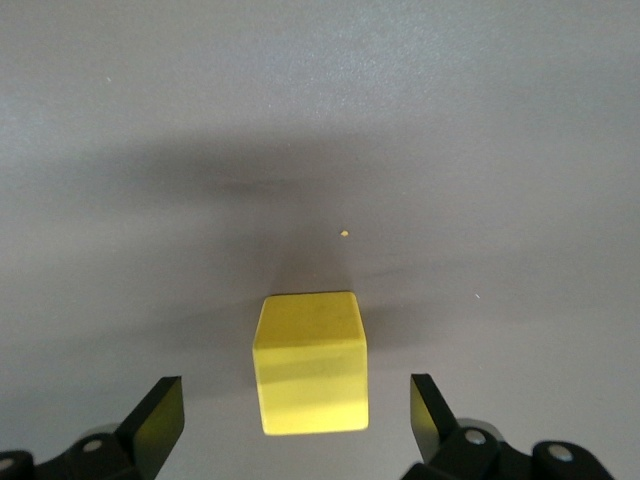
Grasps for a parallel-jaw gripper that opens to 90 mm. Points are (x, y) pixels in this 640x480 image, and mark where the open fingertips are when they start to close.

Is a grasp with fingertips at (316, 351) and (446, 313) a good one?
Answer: No

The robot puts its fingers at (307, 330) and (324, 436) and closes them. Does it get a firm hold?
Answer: No

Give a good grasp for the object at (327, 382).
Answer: [[242, 358], [382, 346]]

